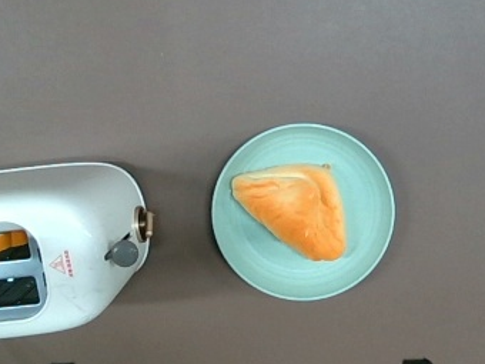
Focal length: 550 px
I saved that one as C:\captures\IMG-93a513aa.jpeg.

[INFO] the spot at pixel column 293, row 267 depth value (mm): 626
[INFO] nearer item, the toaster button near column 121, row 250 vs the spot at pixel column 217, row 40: toaster button near column 121, row 250
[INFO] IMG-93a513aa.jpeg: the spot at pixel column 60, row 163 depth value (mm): 632
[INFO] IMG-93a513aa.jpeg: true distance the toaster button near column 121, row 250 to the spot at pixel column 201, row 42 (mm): 242
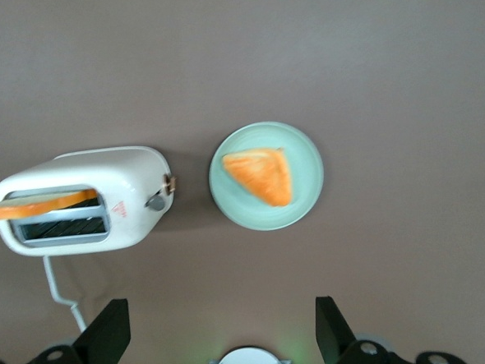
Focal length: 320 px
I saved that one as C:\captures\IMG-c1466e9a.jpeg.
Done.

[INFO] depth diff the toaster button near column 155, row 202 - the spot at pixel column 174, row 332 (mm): -237
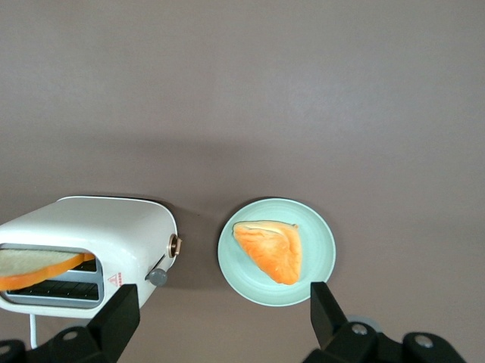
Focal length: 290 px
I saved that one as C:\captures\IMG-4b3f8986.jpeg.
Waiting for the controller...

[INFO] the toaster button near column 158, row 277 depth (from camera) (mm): 385
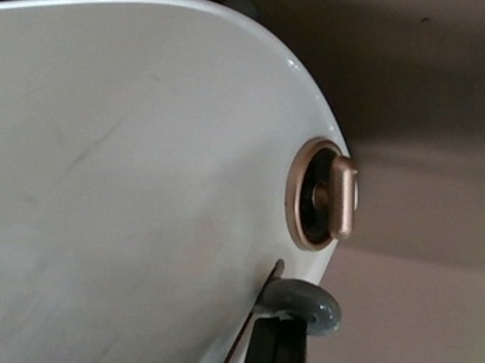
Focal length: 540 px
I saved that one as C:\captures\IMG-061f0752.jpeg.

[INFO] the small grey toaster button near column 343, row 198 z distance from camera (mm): 182
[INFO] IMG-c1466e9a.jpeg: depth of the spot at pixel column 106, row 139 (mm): 581
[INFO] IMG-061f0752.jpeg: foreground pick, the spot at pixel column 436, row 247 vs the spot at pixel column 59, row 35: spot at pixel column 59, row 35
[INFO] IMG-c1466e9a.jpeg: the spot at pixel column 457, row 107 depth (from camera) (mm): 545
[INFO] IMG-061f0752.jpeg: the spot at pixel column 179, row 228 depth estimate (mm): 146
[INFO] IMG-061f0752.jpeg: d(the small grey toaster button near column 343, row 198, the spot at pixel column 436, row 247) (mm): 101
